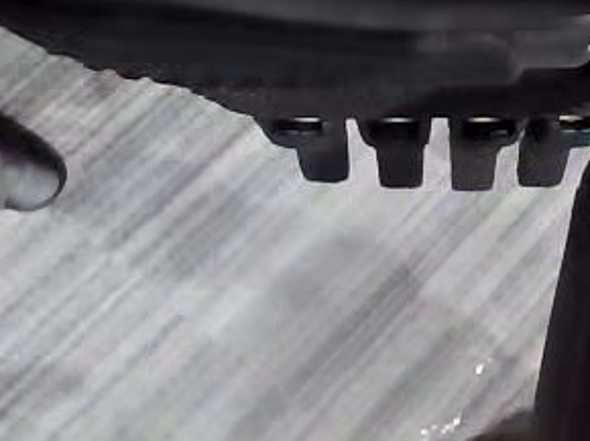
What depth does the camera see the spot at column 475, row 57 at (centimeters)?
5.9 centimeters
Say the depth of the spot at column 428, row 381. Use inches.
27.3 inches
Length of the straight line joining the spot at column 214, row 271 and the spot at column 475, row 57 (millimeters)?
584 millimeters
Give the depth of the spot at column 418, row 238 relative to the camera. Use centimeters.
65.6 centimeters
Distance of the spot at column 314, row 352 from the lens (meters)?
0.661 meters
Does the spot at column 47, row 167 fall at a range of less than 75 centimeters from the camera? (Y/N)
Y
